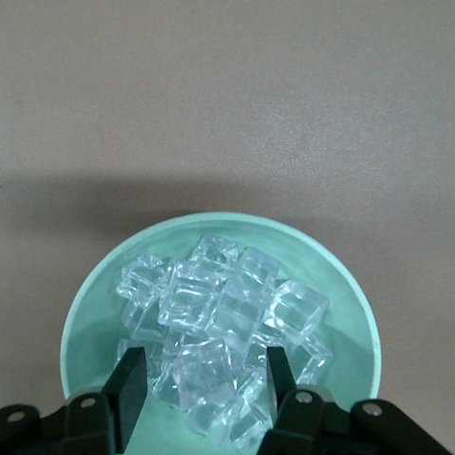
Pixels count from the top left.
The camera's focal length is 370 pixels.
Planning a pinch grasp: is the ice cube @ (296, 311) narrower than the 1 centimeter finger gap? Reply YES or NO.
NO.
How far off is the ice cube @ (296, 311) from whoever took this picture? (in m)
~0.177 meters.
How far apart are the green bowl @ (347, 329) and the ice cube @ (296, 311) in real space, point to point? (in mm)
~25 millimeters.
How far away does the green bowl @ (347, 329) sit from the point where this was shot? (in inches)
~6.4 inches.
